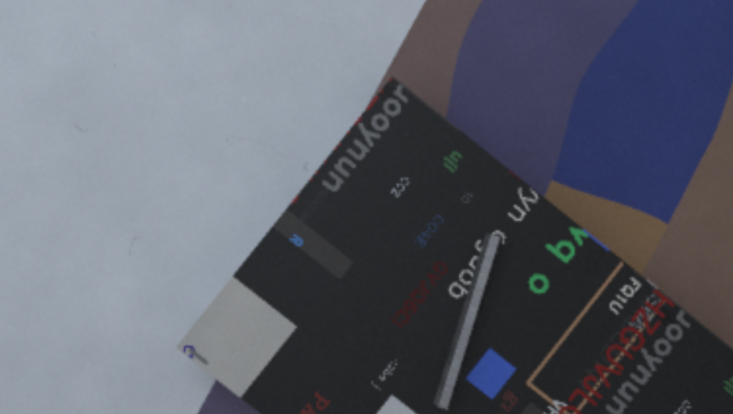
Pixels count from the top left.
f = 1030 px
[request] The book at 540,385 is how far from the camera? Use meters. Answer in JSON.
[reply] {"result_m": 0.418}
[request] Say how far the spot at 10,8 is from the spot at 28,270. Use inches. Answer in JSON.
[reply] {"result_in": 4.4}
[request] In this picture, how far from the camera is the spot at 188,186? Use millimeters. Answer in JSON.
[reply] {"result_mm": 449}
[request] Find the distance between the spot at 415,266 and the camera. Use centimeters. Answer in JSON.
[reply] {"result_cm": 42.1}
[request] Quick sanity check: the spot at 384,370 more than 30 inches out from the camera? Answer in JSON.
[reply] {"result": false}
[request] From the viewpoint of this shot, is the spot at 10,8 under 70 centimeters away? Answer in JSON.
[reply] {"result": true}
